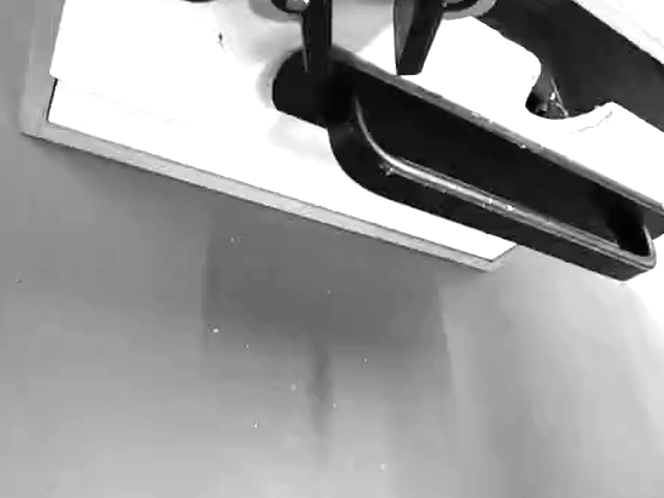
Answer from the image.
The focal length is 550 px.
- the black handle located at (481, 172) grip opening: 4.0 cm
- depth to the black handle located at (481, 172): 21.7 cm
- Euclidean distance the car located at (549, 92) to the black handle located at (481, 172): 7.0 cm
